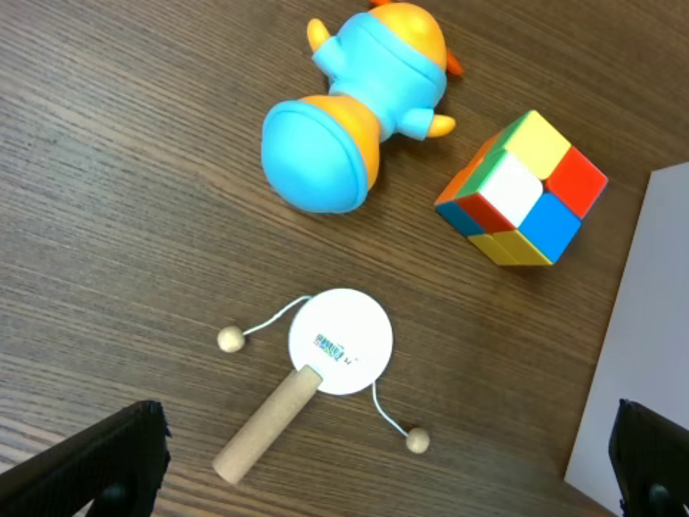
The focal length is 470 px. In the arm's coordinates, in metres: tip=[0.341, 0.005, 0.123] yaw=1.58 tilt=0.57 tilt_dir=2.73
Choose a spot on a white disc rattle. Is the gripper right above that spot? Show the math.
White disc rattle: pixel (340, 335)
Going straight down, the gripper lands at: (319, 347)
Error right in the image ≈ 0.010 m
Error up in the image ≈ 0.005 m
Image right, in the arm's axes = (cos(yaw), sin(yaw)) = (cos(1.58), sin(1.58)) = (-0.009, 1.000)
Image up, in the arm's axes = (-sin(yaw), cos(yaw)) = (-1.000, -0.009)
Move = error right × image right + error up × image up = 0.010 × (-0.009, 1.000) + 0.005 × (-1.000, -0.009) = (-0.005, 0.010) m
Goal = tip + move = (0.341, 0.005) + (-0.005, 0.010) = (0.336, 0.015) m
Length of the move = √((-0.005)² + 0.010²) = 0.011 m
Lined up (within 0.02 m)? 0.011 < 0.02, so yes
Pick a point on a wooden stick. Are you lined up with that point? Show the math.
Wooden stick: pixel (296, 389)
Going straight down, the gripper lands at: (319, 347)
Error right in the image ≈ -0.010 m
Error up in the image ≈ -0.019 m
Image right, in the arm's axes = (cos(yaw), sin(yaw)) = (cos(1.58), sin(1.58)) = (-0.009, 1.000)
Image up, in the arm's axes = (-sin(yaw), cos(yaw)) = (-1.000, -0.009)
Move = error right × image right + error up × image up = -0.010 × (-0.009, 1.000) + (-0.019) × (-1.000, -0.009) = (0.019, -0.010) m
Goal = tip + move = (0.341, 0.005) + (0.019, -0.010) = (0.360, -0.005) m
Length of the move = √(0.019² + (-0.010)²) = 0.021 m
Lined up (within 0.02 m)? 0.021 ≥ 0.02, so no
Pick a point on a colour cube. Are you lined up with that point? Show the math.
Colour cube: pixel (516, 201)
Going straight down, the gripper lands at: (319, 347)
Error right in the image ≈ 0.080 m
Error up in the image ≈ 0.065 m
Image right, in the arm's axes = (cos(yaw), sin(yaw)) = (cos(1.58), sin(1.58)) = (-0.009, 1.000)
Image up, in the arm's axes = (-sin(yaw), cos(yaw)) = (-1.000, -0.009)
Move = error right × image right + error up × image up = 0.080 × (-0.009, 1.000) + 0.065 × (-1.000, -0.009) = (-0.066, 0.079) m
Goal = tip + move = (0.341, 0.005) + (-0.066, 0.079) = (0.275, 0.084) m
Length of the move = √((-0.066)² + 0.079²) = 0.103 m
Lined up (within 0.02 m)? 0.103 ≥ 0.02, so no
